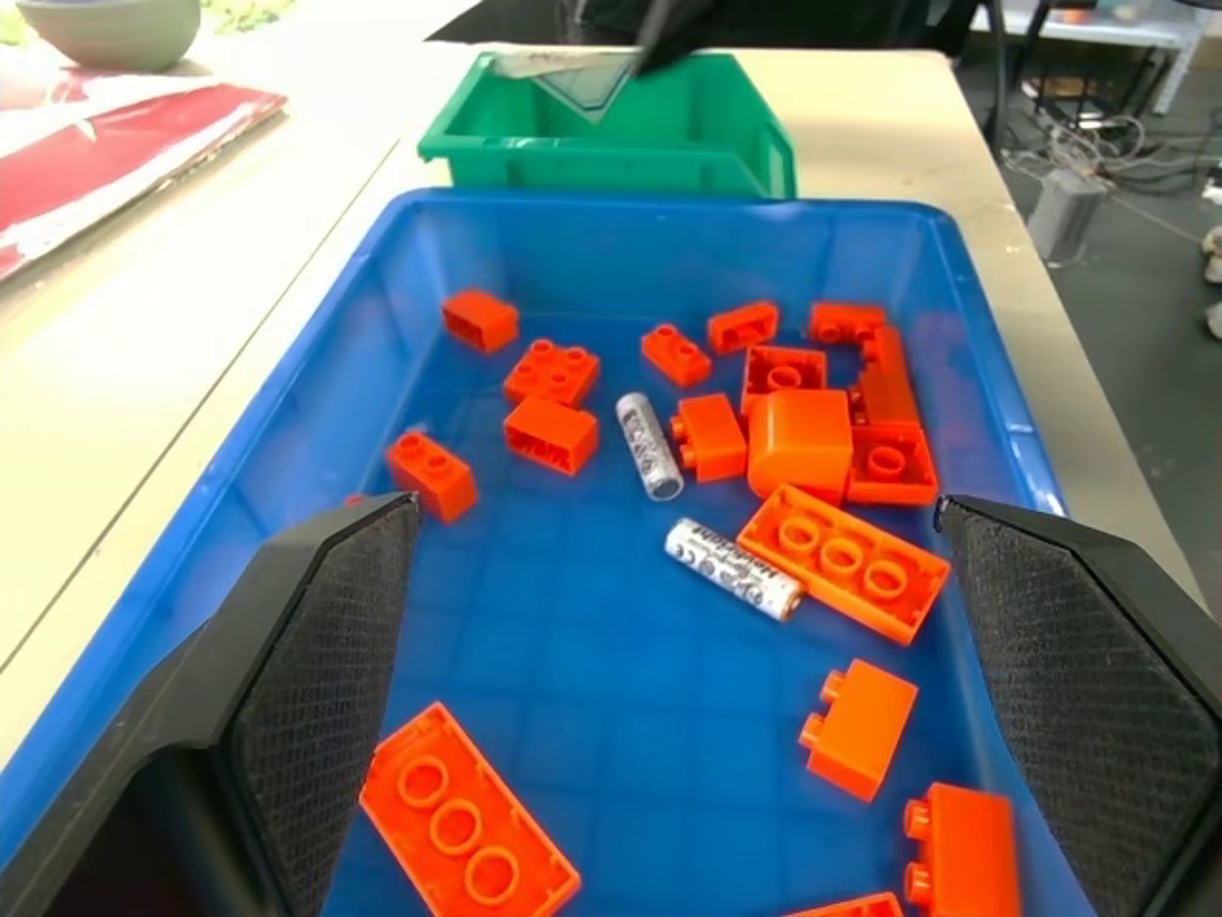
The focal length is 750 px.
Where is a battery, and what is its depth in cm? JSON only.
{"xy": [694, 543], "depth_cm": 23.4}
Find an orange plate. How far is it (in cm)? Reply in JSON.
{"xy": [472, 851], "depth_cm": 17.2}
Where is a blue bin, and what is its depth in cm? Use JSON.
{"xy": [638, 705], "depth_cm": 20.9}
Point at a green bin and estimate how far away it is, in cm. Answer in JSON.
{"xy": [690, 128], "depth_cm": 40.3}
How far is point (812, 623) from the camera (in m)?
0.223
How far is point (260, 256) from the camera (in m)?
0.415
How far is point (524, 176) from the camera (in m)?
0.319
